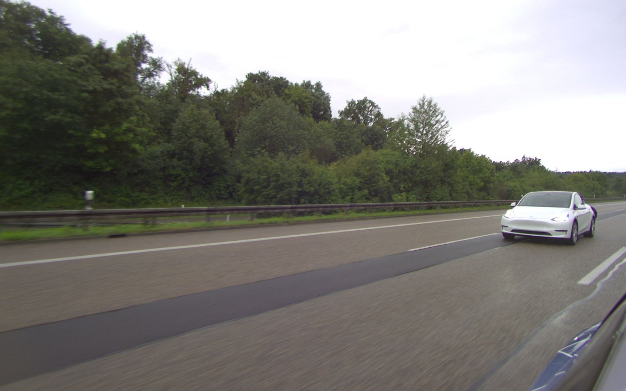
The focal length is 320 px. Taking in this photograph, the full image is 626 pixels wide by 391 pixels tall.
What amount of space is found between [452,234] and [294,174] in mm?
9521

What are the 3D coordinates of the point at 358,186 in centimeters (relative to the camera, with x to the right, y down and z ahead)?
(363, -38, 2362)

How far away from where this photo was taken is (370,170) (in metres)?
23.9

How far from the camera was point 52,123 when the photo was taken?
2201 centimetres

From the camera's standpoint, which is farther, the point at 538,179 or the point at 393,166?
the point at 538,179

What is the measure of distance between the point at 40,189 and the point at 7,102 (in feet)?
19.5

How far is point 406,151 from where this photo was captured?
3020cm

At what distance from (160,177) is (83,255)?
1091 inches

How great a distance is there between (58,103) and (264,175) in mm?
16800

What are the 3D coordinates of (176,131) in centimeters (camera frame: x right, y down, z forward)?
(-1285, -559, 3136)

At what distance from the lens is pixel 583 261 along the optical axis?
7.14 meters

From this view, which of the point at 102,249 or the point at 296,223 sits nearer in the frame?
the point at 102,249

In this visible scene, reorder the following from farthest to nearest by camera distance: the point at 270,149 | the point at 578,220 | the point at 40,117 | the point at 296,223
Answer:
the point at 270,149 > the point at 40,117 > the point at 296,223 > the point at 578,220

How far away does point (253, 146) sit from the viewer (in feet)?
134

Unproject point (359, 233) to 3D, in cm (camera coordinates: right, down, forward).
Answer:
(180, 142, 1143)

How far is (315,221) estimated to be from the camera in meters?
15.4

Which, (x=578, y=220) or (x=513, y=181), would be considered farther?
(x=513, y=181)

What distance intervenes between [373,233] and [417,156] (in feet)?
63.1

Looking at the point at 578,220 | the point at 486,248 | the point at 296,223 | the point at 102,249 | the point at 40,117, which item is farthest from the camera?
the point at 40,117

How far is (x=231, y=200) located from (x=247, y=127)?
7.88 metres

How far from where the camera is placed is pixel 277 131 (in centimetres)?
3523

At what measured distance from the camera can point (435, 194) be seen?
96.5ft

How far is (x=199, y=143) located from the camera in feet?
99.6
